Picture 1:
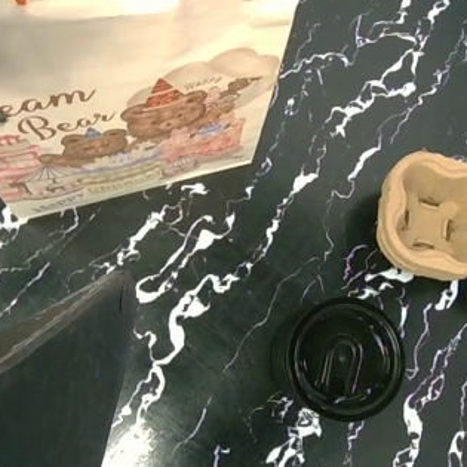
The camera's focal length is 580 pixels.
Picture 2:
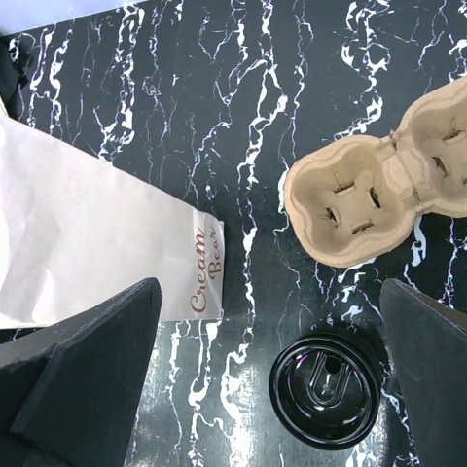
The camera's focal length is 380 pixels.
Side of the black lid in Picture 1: right.
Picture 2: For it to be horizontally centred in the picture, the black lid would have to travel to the left.
